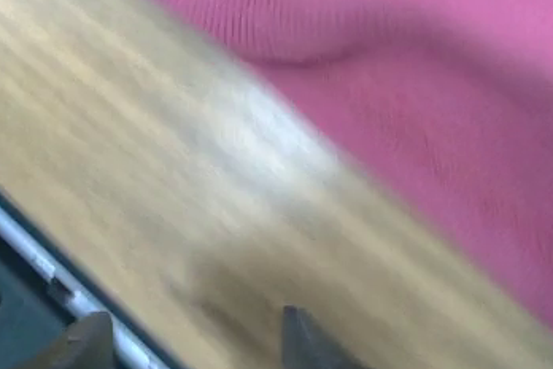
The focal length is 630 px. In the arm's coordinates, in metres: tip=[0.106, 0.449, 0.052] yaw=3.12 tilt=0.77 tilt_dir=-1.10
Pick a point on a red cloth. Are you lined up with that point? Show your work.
Red cloth: pixel (498, 29)
Spot straight below the gripper: (238, 296)
Offset right in the image ~ 0.061 m
Offset up in the image ~ 0.065 m
Image right, in the arm's axes = (cos(yaw), sin(yaw)) = (cos(3.12), sin(3.12)) = (-1.000, 0.022)
Image up, in the arm's axes = (-sin(yaw), cos(yaw)) = (-0.022, -1.000)
Move = offset right * image right + offset up * image up = 0.061 * (-1.000, 0.022) + 0.065 * (-0.022, -1.000) = (-0.062, -0.064) m
Goal = tip + move = (0.106, 0.449) + (-0.062, -0.064) = (0.044, 0.385) m
Distance to move = sqrt((-0.062)**2 + (-0.064)**2) = 0.089 m
Lined up (within 0.02 m)? 0.089 >= 0.02, so no
